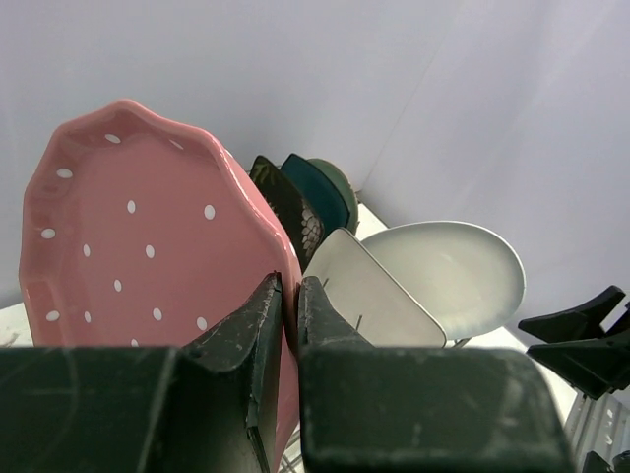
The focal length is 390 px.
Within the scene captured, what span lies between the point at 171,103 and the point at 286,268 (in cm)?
46.2

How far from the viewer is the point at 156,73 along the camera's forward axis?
47.5 cm

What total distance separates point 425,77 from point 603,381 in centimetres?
73.1

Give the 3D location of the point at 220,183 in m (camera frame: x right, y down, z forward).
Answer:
(-0.039, -0.025, 0.172)

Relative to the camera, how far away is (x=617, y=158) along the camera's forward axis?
0.715m

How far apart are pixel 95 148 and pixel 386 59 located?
710 millimetres

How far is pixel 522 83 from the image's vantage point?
2.566ft

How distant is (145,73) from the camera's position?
1.528 ft

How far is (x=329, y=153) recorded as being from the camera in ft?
2.885

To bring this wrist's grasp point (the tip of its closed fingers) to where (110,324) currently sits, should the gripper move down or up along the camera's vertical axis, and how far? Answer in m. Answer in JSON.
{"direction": "down", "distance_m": 0.029}

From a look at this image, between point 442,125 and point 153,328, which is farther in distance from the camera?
point 442,125

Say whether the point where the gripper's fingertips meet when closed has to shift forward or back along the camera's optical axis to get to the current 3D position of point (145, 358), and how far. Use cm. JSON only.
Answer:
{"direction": "back", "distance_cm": 11.6}

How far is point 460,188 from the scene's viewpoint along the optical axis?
0.934m

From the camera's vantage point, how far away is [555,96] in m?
0.751

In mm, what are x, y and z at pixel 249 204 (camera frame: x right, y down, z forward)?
(-24, -15, 157)

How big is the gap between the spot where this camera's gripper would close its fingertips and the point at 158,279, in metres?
0.080

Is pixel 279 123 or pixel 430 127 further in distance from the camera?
pixel 430 127

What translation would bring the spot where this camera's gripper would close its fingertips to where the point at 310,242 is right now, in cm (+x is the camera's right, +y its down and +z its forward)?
(1.0, -1.3, 44.3)

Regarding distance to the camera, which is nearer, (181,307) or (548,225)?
(181,307)

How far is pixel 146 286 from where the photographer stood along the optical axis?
0.641ft

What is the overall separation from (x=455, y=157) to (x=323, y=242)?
1.524 feet

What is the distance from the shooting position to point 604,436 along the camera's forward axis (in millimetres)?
759

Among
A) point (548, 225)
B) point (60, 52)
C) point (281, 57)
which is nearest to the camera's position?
point (60, 52)

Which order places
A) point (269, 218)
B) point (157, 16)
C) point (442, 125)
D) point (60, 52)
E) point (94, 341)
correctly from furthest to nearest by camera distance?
point (442, 125), point (157, 16), point (60, 52), point (94, 341), point (269, 218)

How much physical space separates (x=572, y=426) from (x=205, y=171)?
0.897 meters

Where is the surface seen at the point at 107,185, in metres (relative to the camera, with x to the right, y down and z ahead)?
(-0.106, -0.029, 0.203)

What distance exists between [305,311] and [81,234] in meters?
0.175
